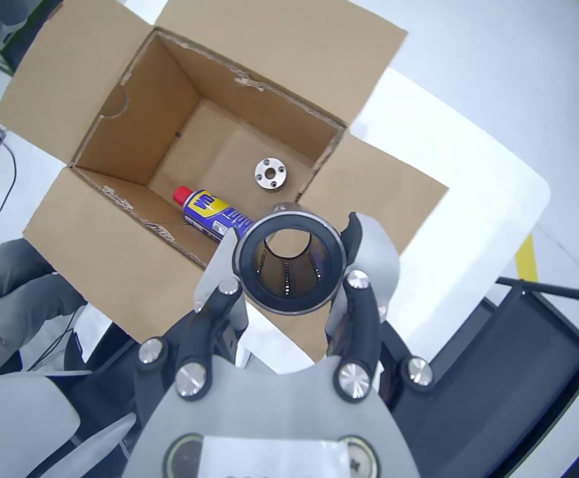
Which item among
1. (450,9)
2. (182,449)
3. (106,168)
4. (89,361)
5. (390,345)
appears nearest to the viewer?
(182,449)

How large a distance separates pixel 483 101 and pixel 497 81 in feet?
0.256

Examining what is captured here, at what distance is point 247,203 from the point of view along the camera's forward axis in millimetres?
416

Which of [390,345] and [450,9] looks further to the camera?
[450,9]

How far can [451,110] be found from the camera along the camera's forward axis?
382 millimetres

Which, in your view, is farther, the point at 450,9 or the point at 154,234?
the point at 450,9

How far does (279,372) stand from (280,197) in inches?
13.43

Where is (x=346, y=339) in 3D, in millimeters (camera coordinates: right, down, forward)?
(21, 37, 72)

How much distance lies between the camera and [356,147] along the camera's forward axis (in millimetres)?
238

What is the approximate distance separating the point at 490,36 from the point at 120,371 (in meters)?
1.452

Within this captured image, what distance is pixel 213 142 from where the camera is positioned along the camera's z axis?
0.424 metres

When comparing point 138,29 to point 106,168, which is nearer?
point 138,29

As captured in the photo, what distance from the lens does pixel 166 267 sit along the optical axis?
261mm

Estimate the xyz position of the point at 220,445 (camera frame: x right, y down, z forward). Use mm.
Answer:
(-14, 47, 44)

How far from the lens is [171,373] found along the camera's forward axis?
0.229ft

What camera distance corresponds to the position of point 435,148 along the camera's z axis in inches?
15.09

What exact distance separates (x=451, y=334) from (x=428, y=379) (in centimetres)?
42.7

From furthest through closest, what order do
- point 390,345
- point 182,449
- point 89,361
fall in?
point 89,361 → point 390,345 → point 182,449

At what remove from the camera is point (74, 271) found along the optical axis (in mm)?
267

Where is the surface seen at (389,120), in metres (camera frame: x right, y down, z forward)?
(0.197, -0.206, 0.394)

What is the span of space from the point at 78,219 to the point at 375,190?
378 mm

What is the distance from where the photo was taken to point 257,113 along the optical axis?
35.3cm

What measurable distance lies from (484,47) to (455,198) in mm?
475
